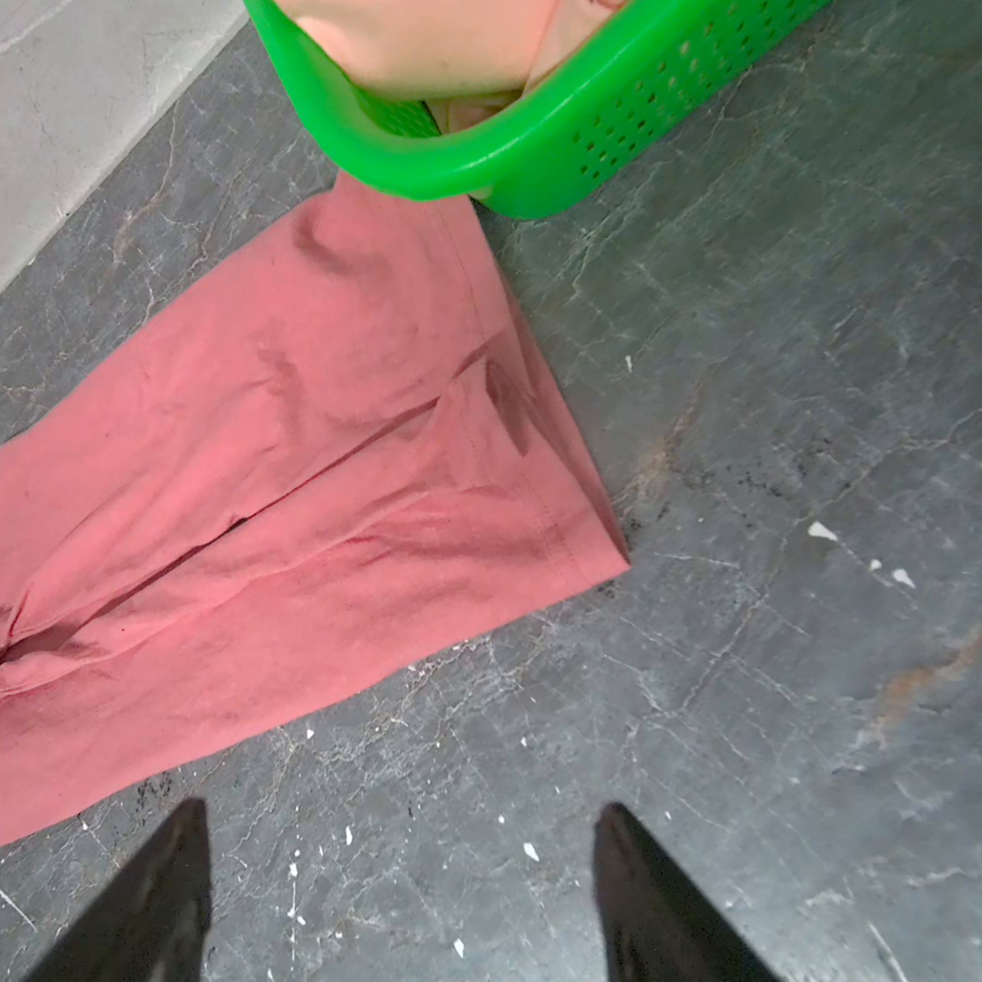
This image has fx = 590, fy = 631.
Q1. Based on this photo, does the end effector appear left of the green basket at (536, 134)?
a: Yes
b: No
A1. a

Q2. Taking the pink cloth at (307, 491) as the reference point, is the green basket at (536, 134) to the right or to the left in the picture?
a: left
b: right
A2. b

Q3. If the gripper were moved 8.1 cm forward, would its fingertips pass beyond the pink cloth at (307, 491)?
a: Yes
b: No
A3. b

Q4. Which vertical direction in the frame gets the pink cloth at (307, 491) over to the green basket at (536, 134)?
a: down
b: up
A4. b

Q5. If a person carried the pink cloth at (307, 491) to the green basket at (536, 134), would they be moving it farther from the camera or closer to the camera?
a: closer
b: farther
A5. a

